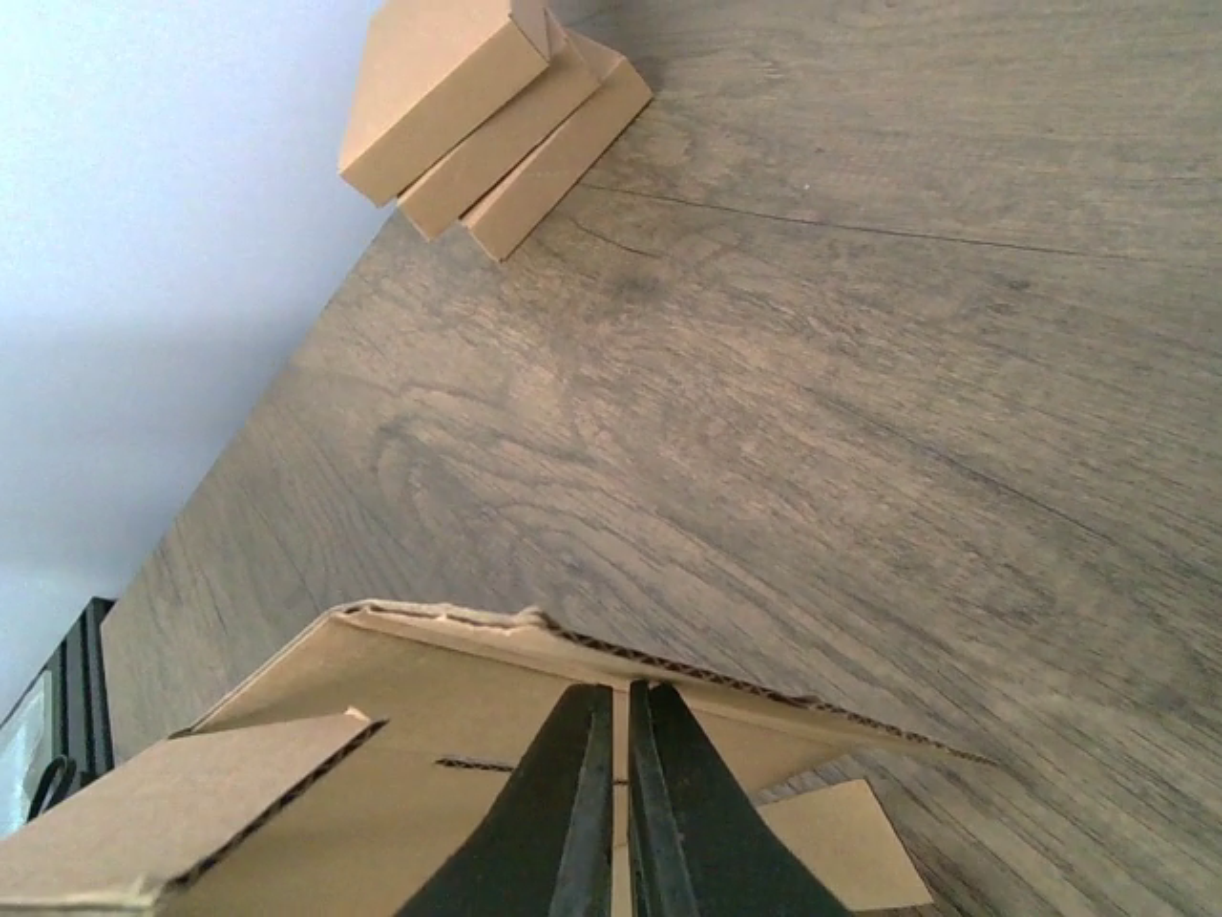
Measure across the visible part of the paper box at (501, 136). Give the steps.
True span ≈ 13.6 cm
Opposite edges: (422, 234), (575, 48)
Span in pixels = √((575 − 422)² + (234 − 48)²) = 241 px
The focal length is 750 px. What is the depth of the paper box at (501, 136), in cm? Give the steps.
Depth = focal length × true span ÷ span in pixels = 750 × 13.6 ÷ 241 = 42.3 cm
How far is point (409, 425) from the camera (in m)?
0.441
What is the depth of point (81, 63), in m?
0.520
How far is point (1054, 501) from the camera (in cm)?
20.4
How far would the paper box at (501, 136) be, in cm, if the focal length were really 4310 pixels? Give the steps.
Depth = focal length × true span ÷ span in pixels = 4310 × 13.6 ÷ 241 = 243.2 cm
